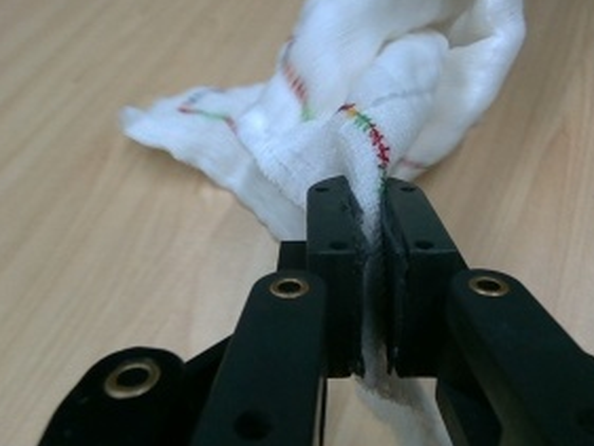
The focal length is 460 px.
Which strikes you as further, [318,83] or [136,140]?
[136,140]

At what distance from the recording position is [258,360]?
0.06 metres

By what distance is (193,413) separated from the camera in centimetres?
6.4

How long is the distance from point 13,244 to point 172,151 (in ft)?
0.31

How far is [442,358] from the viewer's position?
7.9 cm

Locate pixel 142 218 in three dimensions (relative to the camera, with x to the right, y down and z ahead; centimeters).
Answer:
(-7.7, -0.2, 23.7)

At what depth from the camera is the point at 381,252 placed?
0.310ft

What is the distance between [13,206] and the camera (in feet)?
0.85

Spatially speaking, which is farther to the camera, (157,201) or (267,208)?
(157,201)

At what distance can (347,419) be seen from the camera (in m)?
0.17

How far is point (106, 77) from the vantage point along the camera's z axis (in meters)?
0.31

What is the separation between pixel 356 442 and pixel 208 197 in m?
0.14

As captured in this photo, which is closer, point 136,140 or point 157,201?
point 157,201

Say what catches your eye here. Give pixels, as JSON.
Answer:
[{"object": "cloth", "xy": [379, 70]}]

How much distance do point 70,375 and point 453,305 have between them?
0.18 m

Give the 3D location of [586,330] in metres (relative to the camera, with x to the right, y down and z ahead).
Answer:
(0.110, 0.041, 0.165)

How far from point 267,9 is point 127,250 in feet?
0.64

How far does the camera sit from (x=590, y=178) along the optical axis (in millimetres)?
199
